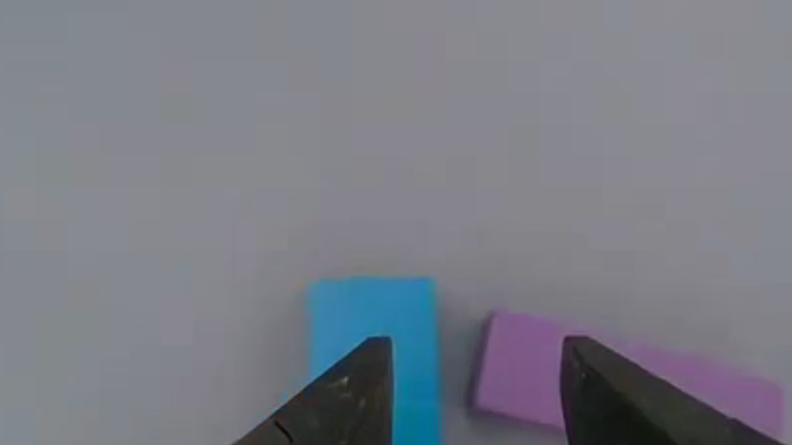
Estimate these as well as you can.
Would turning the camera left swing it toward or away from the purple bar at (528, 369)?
Away from.
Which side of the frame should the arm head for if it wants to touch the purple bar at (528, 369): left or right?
Right.
